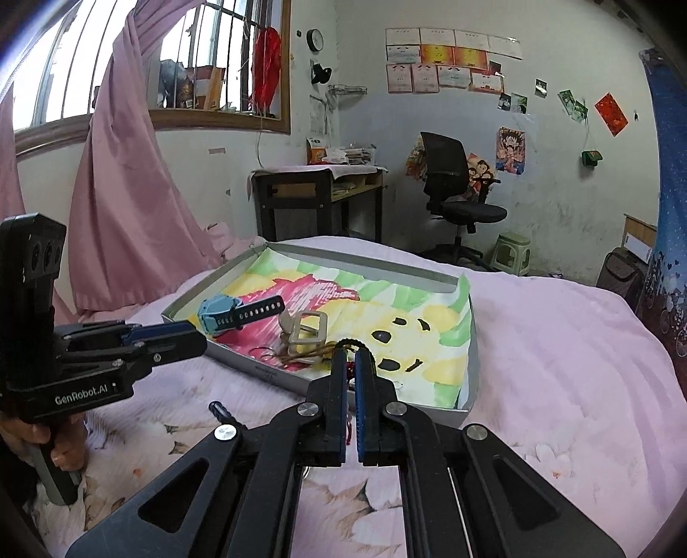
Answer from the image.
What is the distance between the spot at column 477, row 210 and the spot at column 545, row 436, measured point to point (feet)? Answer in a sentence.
A straight line from the spot at column 477, row 210 to the spot at column 545, row 436 would be 5.2 feet long.
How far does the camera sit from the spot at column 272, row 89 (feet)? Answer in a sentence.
In camera coordinates, the spot at column 272, row 89 has a depth of 3.5 feet.
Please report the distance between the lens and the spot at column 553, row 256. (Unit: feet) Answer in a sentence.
The camera's distance to the spot at column 553, row 256 comes out to 5.7 feet.
